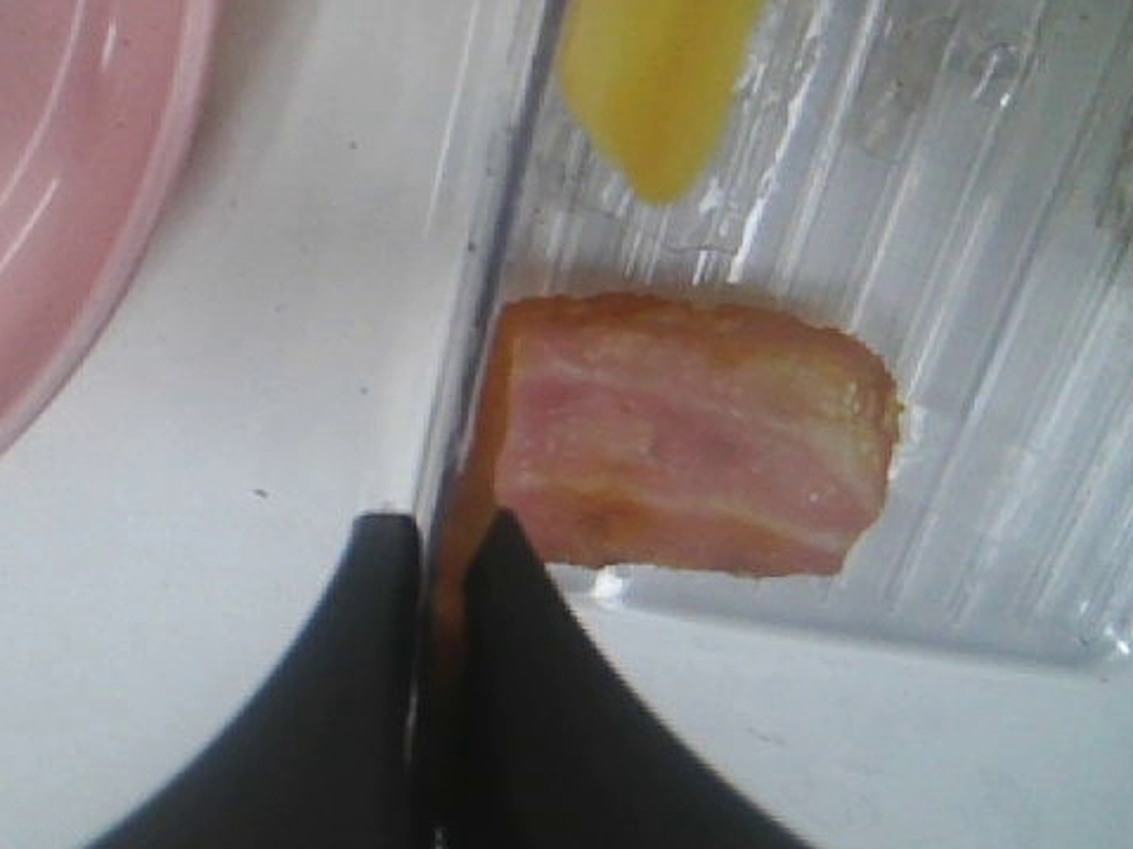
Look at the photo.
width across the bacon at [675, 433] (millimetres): 58
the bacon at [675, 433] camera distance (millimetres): 170
